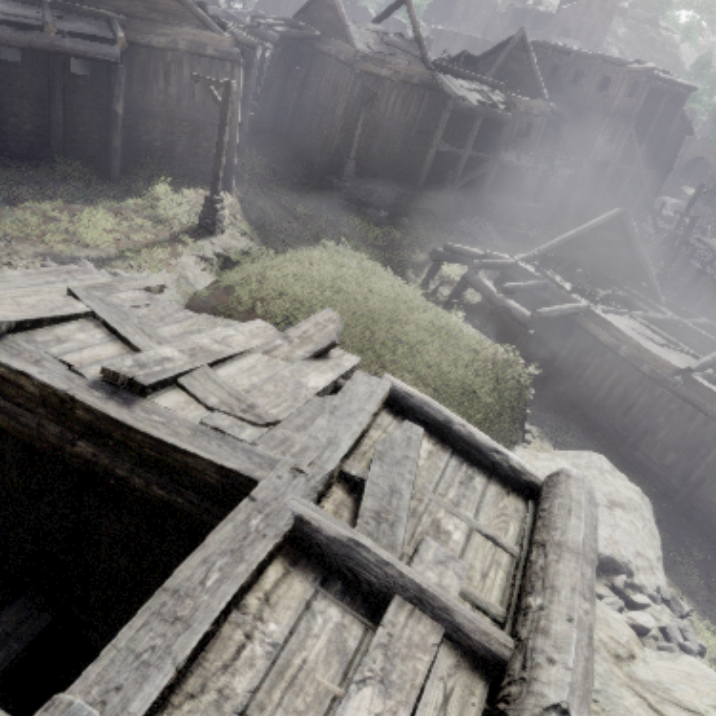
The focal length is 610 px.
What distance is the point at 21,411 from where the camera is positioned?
509 cm

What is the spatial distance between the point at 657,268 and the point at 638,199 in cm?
631

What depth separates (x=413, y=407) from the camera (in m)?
6.17

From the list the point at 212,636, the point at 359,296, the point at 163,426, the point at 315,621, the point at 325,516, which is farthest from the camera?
the point at 359,296

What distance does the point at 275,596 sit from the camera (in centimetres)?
387

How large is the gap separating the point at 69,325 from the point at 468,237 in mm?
33387

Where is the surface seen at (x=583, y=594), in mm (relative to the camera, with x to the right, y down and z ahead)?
(1616, 1734, 4504)

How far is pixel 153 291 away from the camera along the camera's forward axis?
27.2 feet

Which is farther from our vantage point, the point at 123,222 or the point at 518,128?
the point at 518,128

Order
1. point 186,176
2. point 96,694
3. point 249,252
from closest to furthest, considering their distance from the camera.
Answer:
point 96,694 → point 249,252 → point 186,176

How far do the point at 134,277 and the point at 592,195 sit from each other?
43424 mm

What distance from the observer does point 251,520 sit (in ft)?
13.4

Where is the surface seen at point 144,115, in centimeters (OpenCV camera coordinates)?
(-863, -961, 2447)

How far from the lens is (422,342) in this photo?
57.6 ft

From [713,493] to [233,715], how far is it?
21.2 metres

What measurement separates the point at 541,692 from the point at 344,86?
111 feet

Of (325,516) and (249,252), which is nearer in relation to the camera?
(325,516)

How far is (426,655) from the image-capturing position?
3884 millimetres

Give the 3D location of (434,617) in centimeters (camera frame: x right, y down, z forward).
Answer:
(51, 178, 411)

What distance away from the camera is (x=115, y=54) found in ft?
69.6

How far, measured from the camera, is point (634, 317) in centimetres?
2624

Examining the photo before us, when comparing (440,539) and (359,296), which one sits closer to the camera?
(440,539)

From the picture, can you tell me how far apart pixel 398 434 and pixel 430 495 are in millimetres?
605
